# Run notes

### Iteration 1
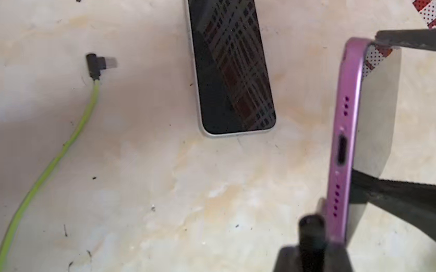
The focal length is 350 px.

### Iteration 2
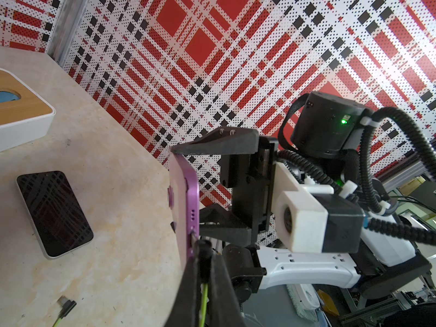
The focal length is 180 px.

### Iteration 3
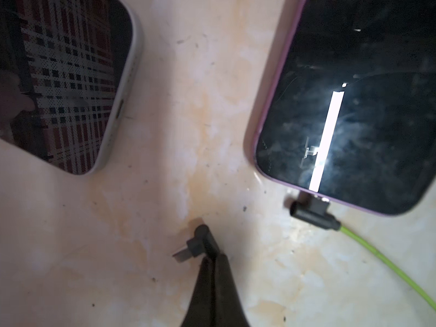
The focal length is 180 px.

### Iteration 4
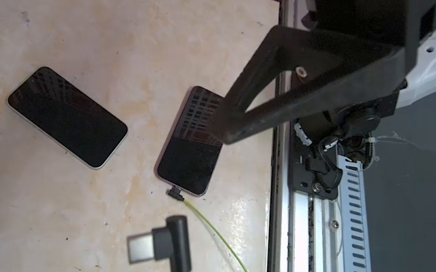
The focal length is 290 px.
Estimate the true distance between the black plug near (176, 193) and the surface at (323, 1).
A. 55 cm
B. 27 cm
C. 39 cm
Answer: B.
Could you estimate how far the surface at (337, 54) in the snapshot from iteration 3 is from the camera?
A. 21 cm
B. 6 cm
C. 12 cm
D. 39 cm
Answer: B.
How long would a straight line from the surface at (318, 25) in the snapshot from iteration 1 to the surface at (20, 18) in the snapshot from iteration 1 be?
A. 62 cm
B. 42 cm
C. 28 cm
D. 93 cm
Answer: C.
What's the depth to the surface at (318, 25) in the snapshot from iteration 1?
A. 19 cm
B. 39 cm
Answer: B.
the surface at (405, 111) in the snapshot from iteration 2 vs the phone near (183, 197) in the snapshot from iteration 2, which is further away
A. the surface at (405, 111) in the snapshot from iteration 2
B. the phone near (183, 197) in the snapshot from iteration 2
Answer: A.
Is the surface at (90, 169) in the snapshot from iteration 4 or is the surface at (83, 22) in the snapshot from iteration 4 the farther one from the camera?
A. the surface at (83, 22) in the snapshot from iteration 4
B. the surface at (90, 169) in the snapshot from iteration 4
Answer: A.
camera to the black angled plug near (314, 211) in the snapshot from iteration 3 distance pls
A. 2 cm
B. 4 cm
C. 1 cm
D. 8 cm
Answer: D.
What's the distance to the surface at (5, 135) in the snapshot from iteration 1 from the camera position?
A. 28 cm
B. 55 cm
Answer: A.
